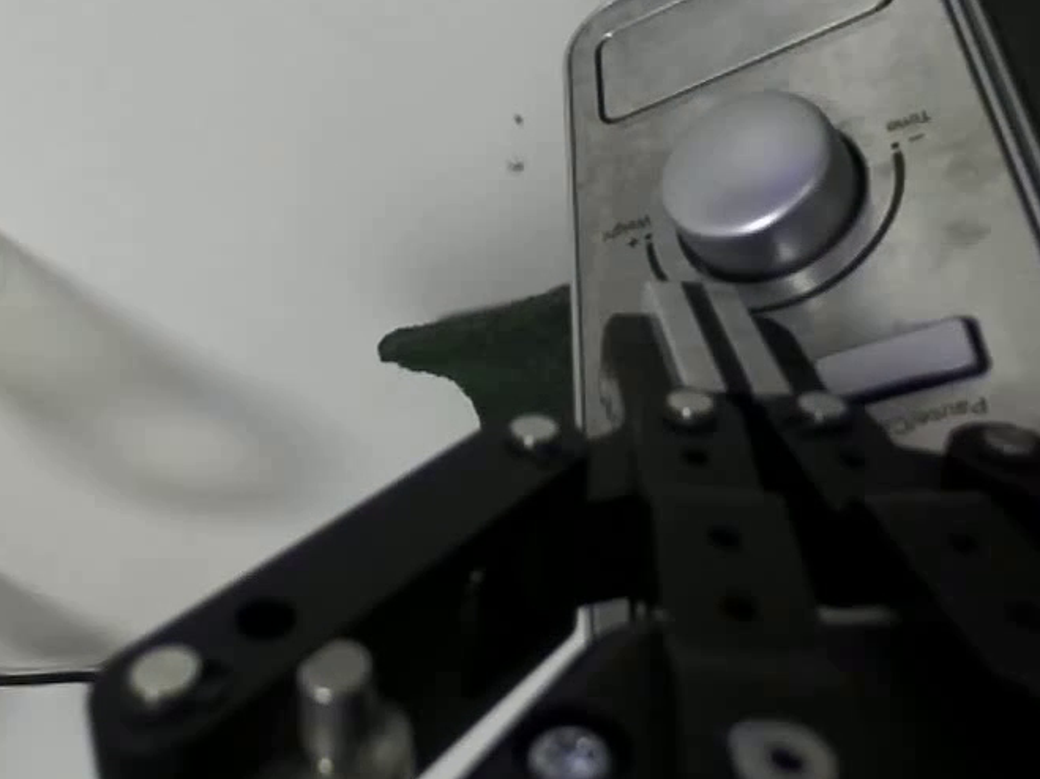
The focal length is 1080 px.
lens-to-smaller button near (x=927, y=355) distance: 155 mm
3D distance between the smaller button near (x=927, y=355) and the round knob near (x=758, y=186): 37 mm
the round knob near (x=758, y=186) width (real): 30 mm
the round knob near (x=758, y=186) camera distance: 175 mm
